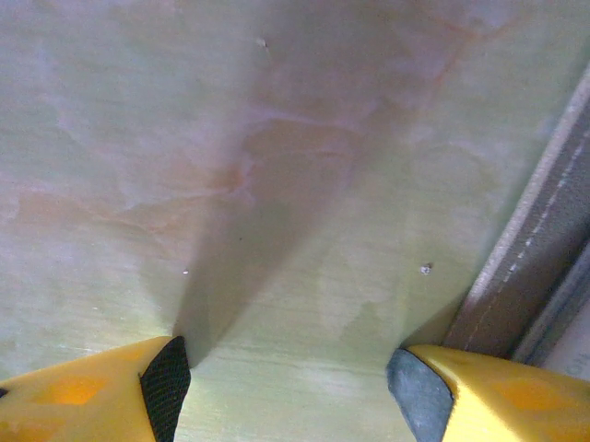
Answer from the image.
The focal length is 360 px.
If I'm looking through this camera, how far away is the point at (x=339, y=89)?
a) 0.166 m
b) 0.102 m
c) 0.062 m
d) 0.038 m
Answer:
c
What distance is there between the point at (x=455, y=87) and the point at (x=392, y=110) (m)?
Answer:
0.011 m
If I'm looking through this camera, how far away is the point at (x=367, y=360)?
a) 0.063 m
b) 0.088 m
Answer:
b
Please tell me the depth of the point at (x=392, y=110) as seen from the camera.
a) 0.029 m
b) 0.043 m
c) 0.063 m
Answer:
c
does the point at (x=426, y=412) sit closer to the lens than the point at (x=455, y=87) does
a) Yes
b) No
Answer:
b
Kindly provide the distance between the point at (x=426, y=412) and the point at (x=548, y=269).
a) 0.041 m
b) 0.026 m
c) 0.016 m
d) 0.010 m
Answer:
a
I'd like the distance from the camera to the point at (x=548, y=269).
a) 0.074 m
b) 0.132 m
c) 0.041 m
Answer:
a
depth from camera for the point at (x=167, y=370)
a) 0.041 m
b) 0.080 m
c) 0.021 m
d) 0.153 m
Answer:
b
